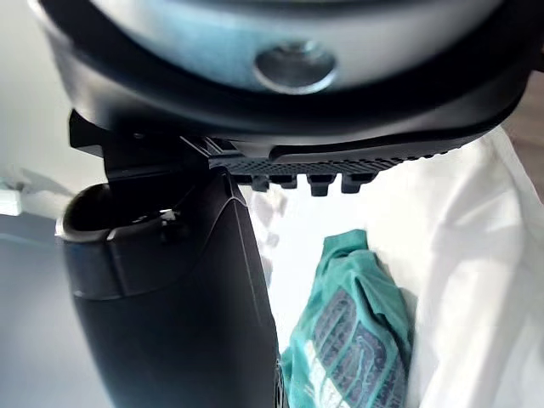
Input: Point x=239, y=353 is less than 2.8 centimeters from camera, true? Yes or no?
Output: No.
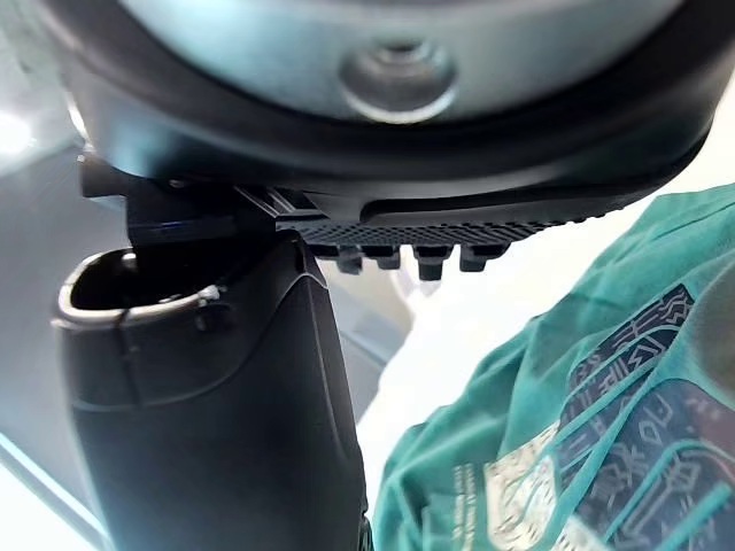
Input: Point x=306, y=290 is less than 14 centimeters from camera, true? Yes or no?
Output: Yes.
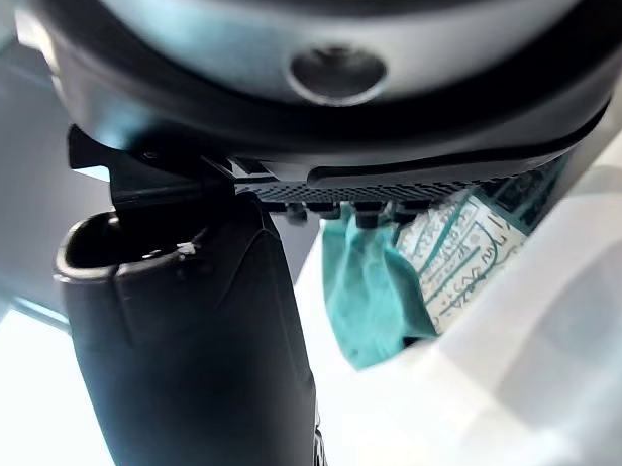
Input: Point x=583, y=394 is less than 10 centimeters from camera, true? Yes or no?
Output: Yes.
